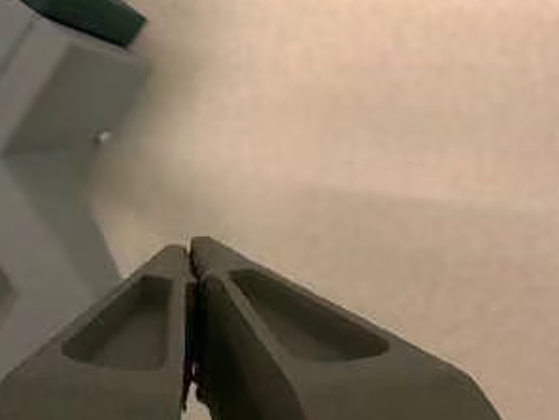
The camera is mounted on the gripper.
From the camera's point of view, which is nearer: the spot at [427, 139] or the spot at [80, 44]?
the spot at [80, 44]
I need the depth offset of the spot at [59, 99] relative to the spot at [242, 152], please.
-69 mm
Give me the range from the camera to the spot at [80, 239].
185 mm
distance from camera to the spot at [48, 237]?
173 mm
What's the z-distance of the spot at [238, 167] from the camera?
254 mm
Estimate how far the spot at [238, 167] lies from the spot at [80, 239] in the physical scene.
79 mm
